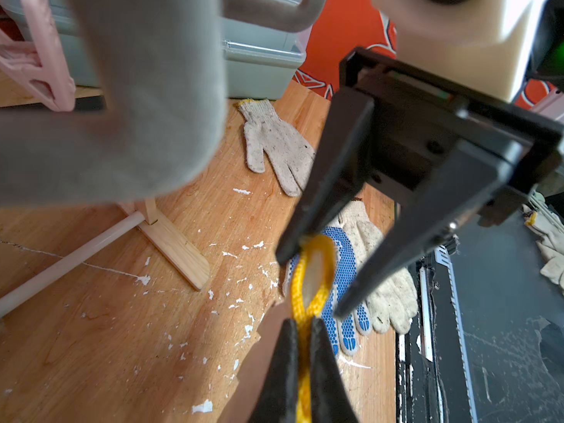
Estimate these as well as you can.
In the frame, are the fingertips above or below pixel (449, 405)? above
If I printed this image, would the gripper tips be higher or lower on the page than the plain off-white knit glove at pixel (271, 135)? lower
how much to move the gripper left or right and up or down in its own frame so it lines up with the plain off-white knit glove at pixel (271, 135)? 5.6 cm to the left; 6.1 cm down
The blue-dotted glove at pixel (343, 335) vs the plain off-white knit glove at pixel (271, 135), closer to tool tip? blue-dotted glove
